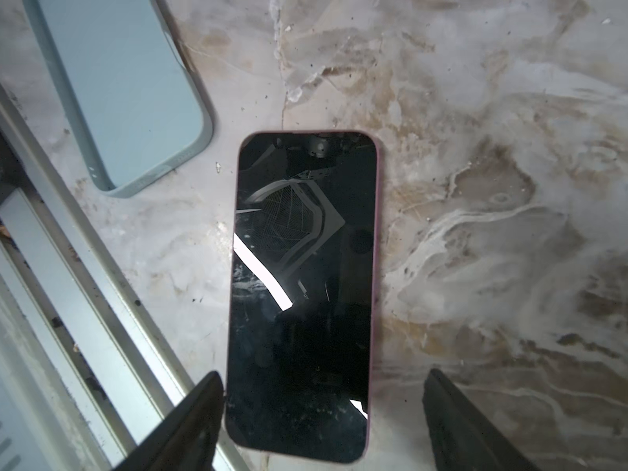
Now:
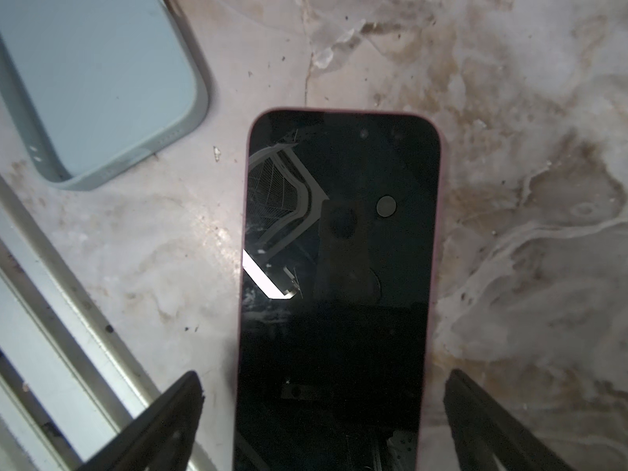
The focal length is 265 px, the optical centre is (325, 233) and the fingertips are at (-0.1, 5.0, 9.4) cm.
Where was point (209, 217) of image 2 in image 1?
[211, 214]
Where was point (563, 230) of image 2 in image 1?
[485, 215]
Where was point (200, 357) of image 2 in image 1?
[203, 322]
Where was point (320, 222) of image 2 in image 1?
[291, 213]
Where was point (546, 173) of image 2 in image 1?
[468, 171]
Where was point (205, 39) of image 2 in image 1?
[211, 86]
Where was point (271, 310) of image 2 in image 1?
[254, 280]
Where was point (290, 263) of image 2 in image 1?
[268, 244]
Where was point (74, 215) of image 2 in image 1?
[116, 216]
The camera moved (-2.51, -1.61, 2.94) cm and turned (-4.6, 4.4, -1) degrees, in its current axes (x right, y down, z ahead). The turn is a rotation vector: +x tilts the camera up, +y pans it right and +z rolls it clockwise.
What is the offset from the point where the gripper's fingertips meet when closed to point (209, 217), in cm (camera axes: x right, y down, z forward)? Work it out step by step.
In image 1: (211, 214)
Lens distortion: small
With the camera's turn undone = (211, 214) rotated by (4.6, -4.4, 1) degrees = (185, 189)
Parallax in y = 189 - 217 = -28 px
Pixels from centre = 189 - 233 = -44 px
Depth = (focal length * move down - pixels from centre * move ahead) / parallax = (265 * (-1.61) - (-44) * 2.94) / (-28) = (-426.65 - (-129.36)) / (-28) = -297.29 / (-28) = 10.6 cm
Right of the camera = (x - centre x) * depth / focal length = (209 - 325) * 10.6 / 265 = -4.6 cm
Down from the camera = (y - centre y) * depth / focal length = (217 - 233) * 10.6 / 265 = -0.6 cm
From the fingertips = (right, down, depth) - fingertips = (-4.6, -0.6, 10.6) - (-0.1, 5.0, 9.4) = (-4.5, -5.6, 1.2) cm
Between the fingers? no
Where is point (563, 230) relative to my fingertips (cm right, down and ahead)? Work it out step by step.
In image 1: (485, 215)
Lens distortion: small
With the camera's turn undone = (485, 215) rotated by (4.6, -4.4, 1) degrees = (460, 197)
Parallax in x = 460 - 563 = -103 px
Pixels from centre = 460 - 325 = 135 px
Depth = (focal length * move right - pixels from centre * move ahead) / parallax = (265 * (-2.51) - 135 * 2.94) / (-103) = (-665.15 - 396.9) / (-103) = -1062.05 / (-103) = 10.3 cm
Right of the camera = (x - centre x) * depth / focal length = (563 - 325) * 10.3 / 265 = 9.3 cm
Down from the camera = (y - centre y) * depth / focal length = (230 - 233) * 10.3 / 265 = -0.1 cm
From the fingertips = (right, down, depth) - fingertips = (9.3, -0.1, 10.3) - (-0.1, 5.0, 9.4) = (9.4, -5.1, 0.9) cm
Between the fingers? no
